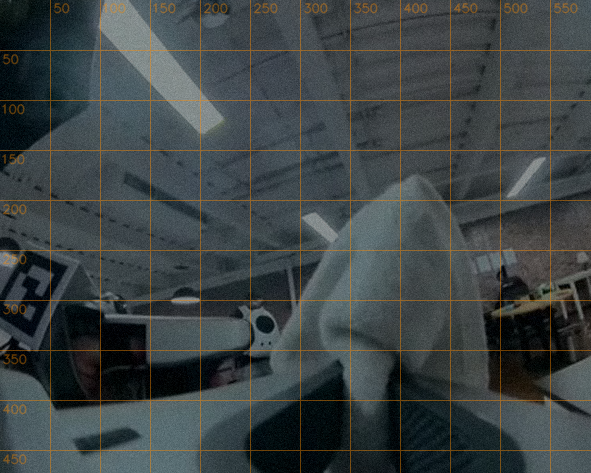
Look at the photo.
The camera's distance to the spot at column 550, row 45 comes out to 1.12 m.
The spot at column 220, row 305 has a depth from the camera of 5.51 m.
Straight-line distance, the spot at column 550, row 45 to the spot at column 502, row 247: 3.50 m.
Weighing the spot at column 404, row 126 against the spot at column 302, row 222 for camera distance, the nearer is the spot at column 404, row 126.
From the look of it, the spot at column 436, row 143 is 2.69 m from the camera.
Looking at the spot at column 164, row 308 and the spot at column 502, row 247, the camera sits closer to the spot at column 502, row 247.
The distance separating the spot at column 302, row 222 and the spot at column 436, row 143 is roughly 2.67 m.
